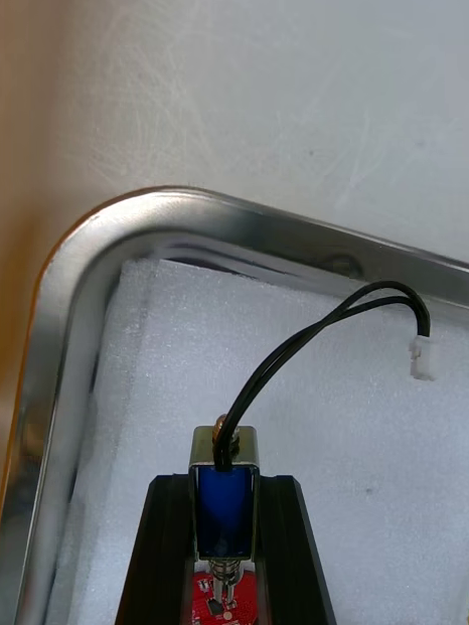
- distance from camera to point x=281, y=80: 12.1 centimeters
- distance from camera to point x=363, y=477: 15.1 centimeters
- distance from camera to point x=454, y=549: 15.9 centimeters
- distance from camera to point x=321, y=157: 12.7 centimeters
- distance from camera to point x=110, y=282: 11.6 centimeters
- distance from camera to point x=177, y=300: 13.2 centimeters
